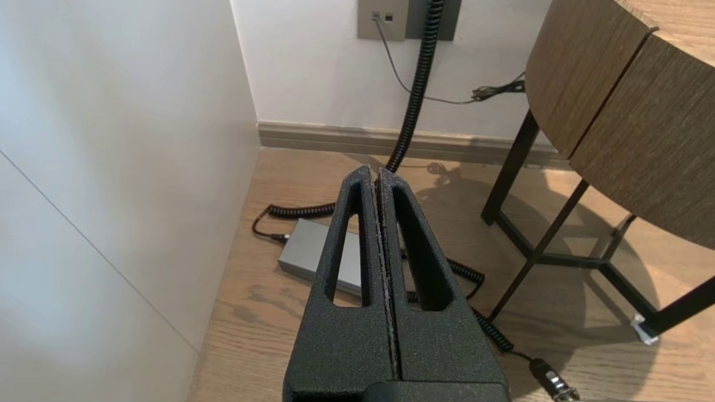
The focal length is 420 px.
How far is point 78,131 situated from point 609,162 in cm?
49.2

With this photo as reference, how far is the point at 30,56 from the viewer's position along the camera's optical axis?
1.038 ft

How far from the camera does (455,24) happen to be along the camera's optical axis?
0.708m

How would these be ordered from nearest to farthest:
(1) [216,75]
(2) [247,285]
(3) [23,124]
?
(3) [23,124] < (1) [216,75] < (2) [247,285]

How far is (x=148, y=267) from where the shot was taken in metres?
0.527

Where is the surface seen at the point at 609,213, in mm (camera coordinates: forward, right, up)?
(885, 517, -25)

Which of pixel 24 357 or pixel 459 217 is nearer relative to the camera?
pixel 24 357

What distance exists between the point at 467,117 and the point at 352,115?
24.0 cm

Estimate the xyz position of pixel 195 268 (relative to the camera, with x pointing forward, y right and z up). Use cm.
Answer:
(67.1, -26.3, -10.9)

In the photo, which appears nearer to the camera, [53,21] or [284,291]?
[53,21]

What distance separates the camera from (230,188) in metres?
0.808

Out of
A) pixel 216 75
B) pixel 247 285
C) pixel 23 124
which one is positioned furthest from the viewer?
pixel 247 285

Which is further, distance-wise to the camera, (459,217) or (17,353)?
(459,217)

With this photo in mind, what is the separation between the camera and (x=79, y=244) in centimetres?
39.4

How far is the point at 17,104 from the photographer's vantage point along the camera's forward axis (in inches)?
12.15

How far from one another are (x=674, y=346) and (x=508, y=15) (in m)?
0.628

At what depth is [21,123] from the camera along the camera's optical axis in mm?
314

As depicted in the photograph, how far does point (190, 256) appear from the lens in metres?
0.650

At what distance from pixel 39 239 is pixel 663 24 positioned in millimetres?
526

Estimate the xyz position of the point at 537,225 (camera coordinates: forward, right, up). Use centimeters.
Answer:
(87.2, 36.4, -5.0)

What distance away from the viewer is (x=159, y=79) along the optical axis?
0.511 metres

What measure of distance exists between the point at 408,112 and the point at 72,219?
567 millimetres

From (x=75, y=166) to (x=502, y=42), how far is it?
26.29 inches
